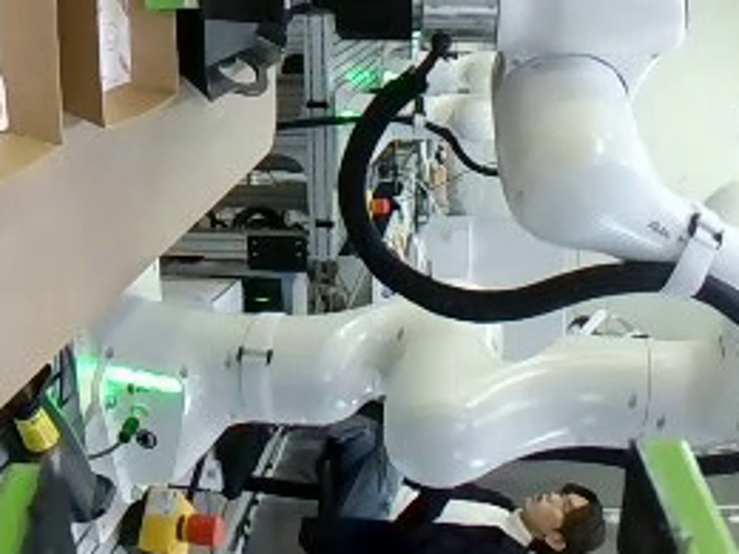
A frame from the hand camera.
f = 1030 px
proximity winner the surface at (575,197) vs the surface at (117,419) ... the surface at (575,197)
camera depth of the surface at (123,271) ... 0.68 metres
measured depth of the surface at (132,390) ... 1.00 metres
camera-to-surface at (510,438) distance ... 0.94 metres
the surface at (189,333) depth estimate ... 1.02 metres
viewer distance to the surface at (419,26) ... 0.63 metres
